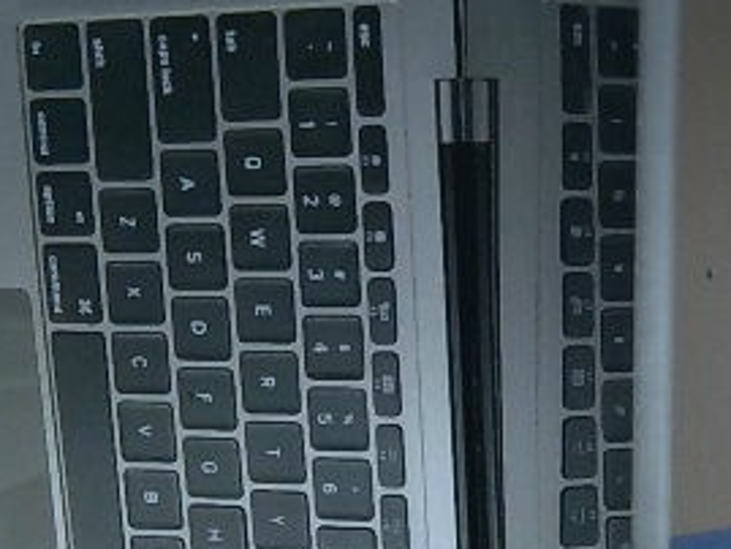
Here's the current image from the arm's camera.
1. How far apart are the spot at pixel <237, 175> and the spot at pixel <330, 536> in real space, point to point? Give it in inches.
I get 4.1 inches.
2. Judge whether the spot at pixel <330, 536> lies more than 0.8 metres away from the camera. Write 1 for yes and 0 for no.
0
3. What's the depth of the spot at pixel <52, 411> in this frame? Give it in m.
Around 0.376 metres.
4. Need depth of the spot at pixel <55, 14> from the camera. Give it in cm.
About 37.1 centimetres from the camera.
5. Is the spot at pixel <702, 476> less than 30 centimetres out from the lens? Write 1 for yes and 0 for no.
0
